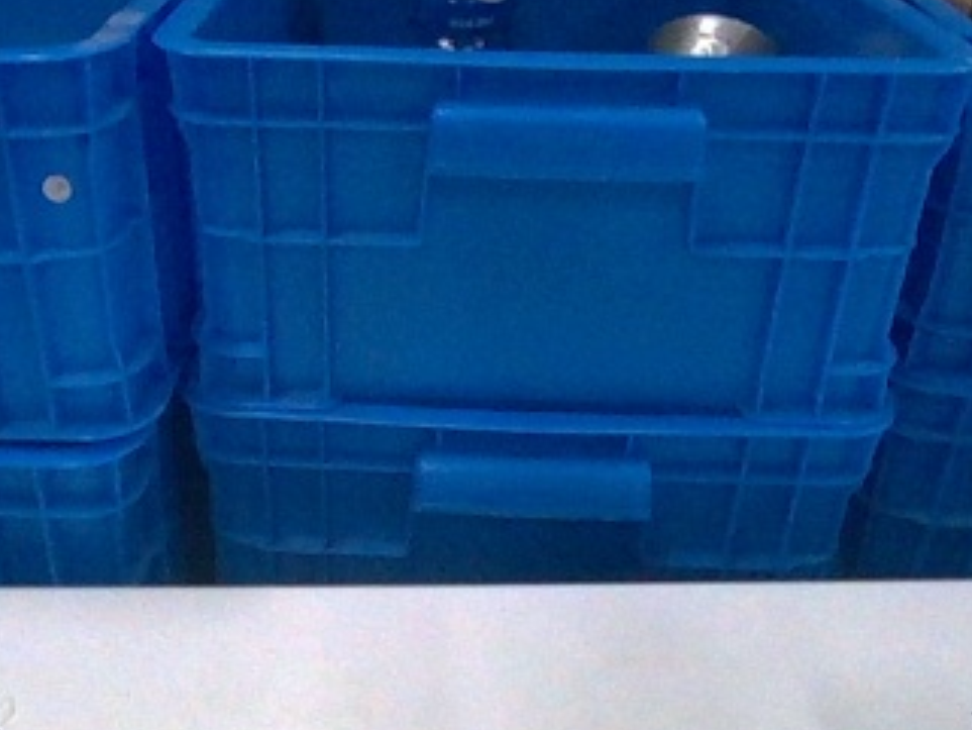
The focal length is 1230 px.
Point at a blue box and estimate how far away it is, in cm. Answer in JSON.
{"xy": [558, 222], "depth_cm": 48.8}
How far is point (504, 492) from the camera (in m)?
0.537
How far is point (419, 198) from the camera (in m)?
0.484
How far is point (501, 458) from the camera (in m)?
0.536
